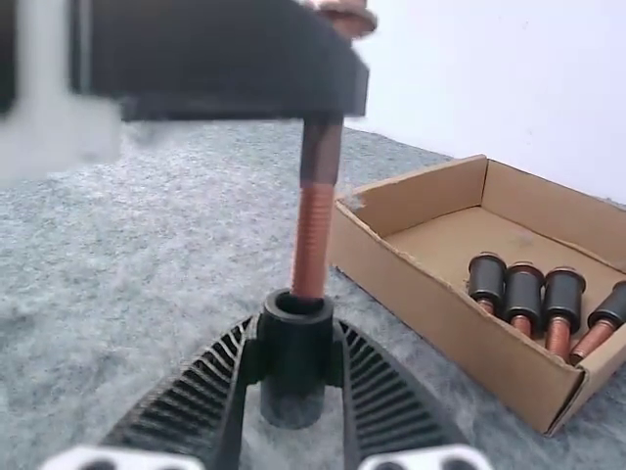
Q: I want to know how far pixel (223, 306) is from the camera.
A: About 223 millimetres.
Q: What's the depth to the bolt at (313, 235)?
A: About 112 millimetres.
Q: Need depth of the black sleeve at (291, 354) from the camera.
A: About 110 millimetres.
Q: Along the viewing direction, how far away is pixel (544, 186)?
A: About 300 millimetres.
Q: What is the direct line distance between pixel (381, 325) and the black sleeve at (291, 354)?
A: About 121 millimetres.
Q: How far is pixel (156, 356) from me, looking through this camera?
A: About 199 millimetres.
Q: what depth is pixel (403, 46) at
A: About 442 millimetres.
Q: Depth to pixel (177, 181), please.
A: About 349 millimetres.
